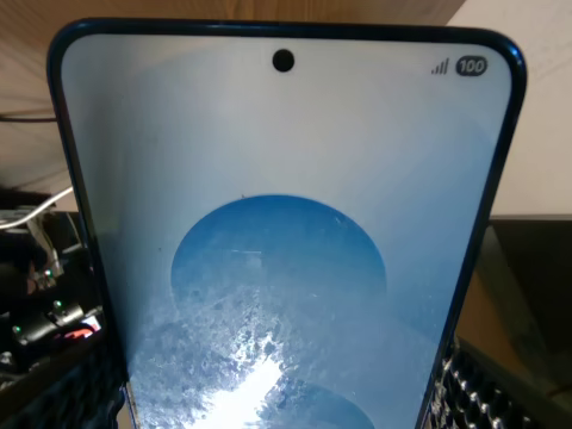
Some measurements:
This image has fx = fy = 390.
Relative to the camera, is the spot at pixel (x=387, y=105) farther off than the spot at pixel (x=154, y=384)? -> No
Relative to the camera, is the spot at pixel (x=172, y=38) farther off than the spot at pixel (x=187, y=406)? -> No
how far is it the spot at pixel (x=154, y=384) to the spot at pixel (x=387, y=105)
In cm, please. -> ~8.0 centimetres
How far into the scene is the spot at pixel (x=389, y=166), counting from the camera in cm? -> ~6.9 centimetres
